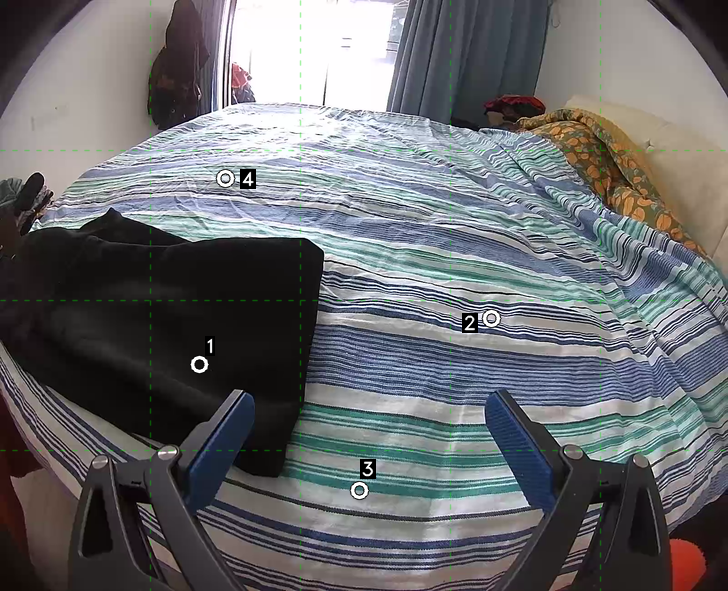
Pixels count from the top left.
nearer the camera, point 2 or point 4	Point 2
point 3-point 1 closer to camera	Point 3
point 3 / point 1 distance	12.4 centimeters
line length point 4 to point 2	47.0 centimeters
